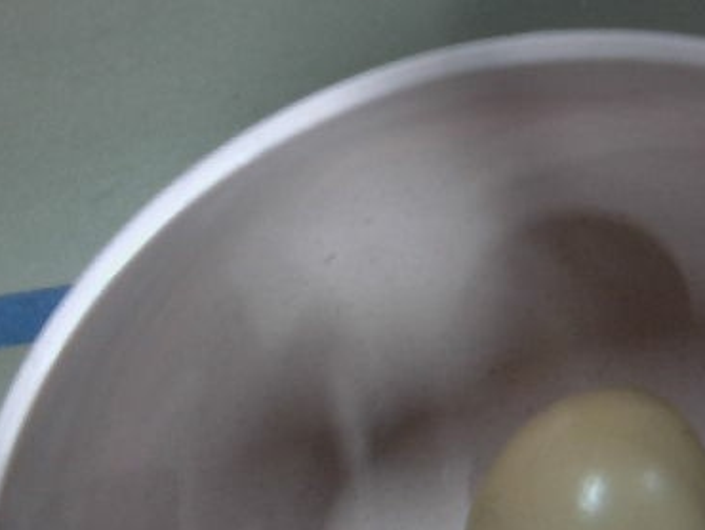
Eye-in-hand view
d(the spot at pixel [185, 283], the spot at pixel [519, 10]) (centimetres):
9
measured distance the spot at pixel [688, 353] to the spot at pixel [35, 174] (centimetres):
13
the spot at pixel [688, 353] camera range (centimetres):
16
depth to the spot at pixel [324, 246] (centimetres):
14
